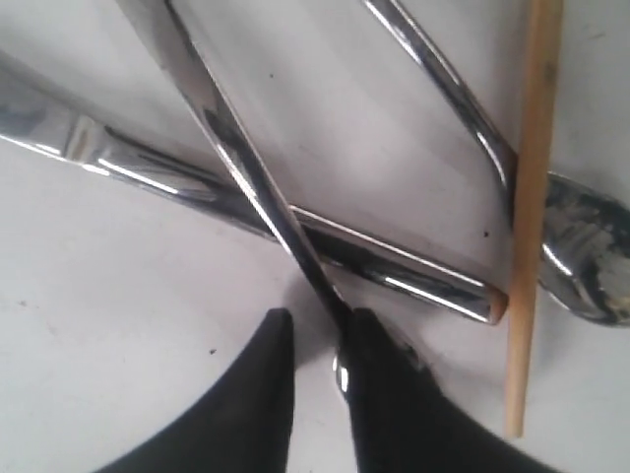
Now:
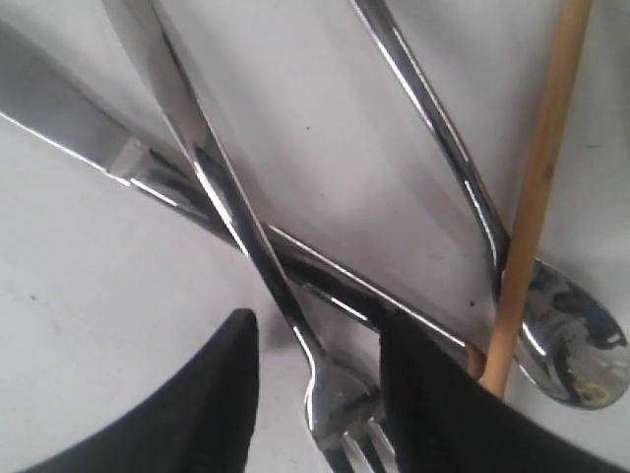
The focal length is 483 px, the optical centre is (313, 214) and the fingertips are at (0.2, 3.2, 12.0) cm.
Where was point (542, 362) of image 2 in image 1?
[570, 282]
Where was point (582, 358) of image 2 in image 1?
[615, 271]
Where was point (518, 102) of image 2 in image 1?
out of view
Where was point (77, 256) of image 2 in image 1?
[59, 256]
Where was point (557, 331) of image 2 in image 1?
[583, 247]
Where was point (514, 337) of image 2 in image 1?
[535, 262]
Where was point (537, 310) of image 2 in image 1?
[558, 229]
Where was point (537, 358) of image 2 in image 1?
[564, 279]
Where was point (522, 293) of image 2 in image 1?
[537, 213]
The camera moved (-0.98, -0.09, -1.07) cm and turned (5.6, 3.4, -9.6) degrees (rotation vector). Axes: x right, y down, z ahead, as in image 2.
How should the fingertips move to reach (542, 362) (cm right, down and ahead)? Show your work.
In image 1: (570, 282)
Lens distortion: small
Without the rotation = (570, 282) rotated by (-5.6, -3.4, 9.6) degrees = (521, 368)
Parallax in x = 521 - 542 = -21 px
Pixels from centre = 521 - 313 = 208 px
Depth = (focal length * move right - pixels from centre * move ahead) / parallax = (483 * (-0.98) - 208 * (-1.07)) / (-21) = (-473.34 - (-222.56)) / (-21) = -250.78 / (-21) = 11.9 cm
Right of the camera = (x - centre x) * depth / focal length = (542 - 313) * 11.9 / 483 = 5.6 cm
Down from the camera = (y - centre y) * depth / focal length = (362 - 214) * 11.9 / 483 = 3.6 cm
From the fingertips = (right, down, depth) - fingertips = (5.6, 3.6, 11.9) - (0.2, 3.2, 12.0) = (5.4, 0.4, -0.1) cm
Between the fingers? no
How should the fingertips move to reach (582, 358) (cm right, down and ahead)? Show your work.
In image 1: (615, 271)
Lens distortion: small
Without the rotation = (615, 271) rotated by (-5.6, -3.4, 9.6) degrees = (565, 364)
Parallax in x = 565 - 582 = -17 px
Pixels from centre = 565 - 313 = 252 px
Depth = (focal length * move right - pixels from centre * move ahead) / parallax = (483 * (-0.98) - 252 * (-1.07)) / (-17) = (-473.34 - (-269.64)) / (-17) = -203.7 / (-17) = 12.0 cm
Right of the camera = (x - centre x) * depth / focal length = (582 - 313) * 12.0 / 483 = 6.7 cm
Down from the camera = (y - centre y) * depth / focal length = (358 - 214) * 12.0 / 483 = 3.6 cm
From the fingertips = (right, down, depth) - fingertips = (6.7, 3.6, 12.0) - (0.2, 3.2, 12.0) = (6.5, 0.4, 0.0) cm
Between the fingers? no
